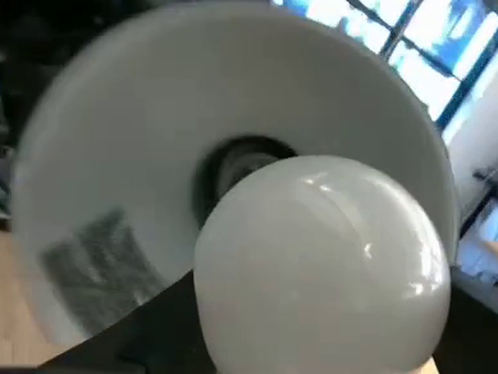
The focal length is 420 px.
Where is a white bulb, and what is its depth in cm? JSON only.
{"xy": [321, 267], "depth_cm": 7.4}
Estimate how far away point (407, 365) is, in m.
0.077
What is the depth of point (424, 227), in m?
0.082
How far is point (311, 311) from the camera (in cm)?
7.4
